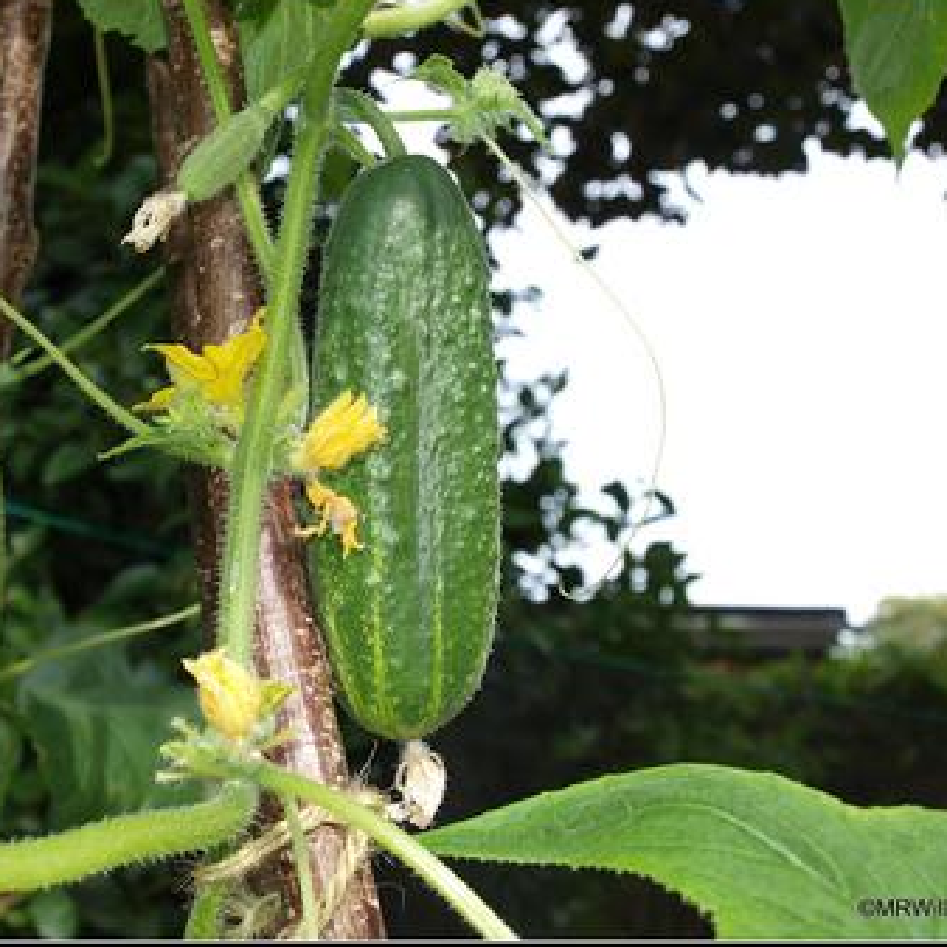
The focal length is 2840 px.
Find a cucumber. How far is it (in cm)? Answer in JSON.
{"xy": [422, 453], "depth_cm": 74.0}
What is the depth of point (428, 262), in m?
0.752
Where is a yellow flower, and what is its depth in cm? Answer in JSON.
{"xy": [212, 366], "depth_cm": 71.9}
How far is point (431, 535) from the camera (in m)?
0.742
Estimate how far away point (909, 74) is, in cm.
82.9
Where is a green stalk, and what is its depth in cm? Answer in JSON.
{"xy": [282, 332], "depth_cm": 71.8}
